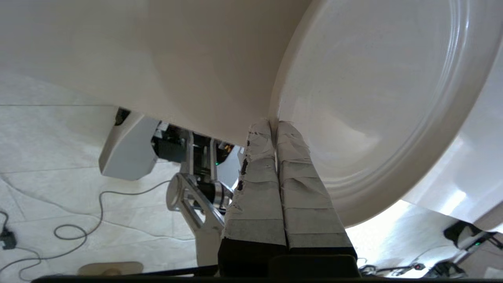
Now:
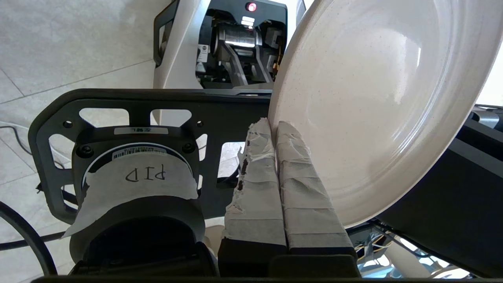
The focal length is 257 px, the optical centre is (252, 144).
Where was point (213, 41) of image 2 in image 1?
hidden
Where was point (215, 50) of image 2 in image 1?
hidden
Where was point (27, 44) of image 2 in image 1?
out of view
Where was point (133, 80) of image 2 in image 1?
[91, 117]
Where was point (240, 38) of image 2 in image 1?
hidden
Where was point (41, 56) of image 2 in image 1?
out of view
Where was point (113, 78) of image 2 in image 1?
[71, 110]
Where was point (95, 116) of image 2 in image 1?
[38, 139]
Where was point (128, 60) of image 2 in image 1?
[92, 100]
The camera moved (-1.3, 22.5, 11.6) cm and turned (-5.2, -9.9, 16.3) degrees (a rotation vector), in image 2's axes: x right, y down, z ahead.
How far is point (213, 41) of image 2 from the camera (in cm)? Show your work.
In image 1: hidden, so can't triangulate
Depth by eye ~ 92.3 cm
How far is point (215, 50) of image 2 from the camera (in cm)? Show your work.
In image 1: hidden, so can't triangulate
Depth by eye ~ 93.0 cm
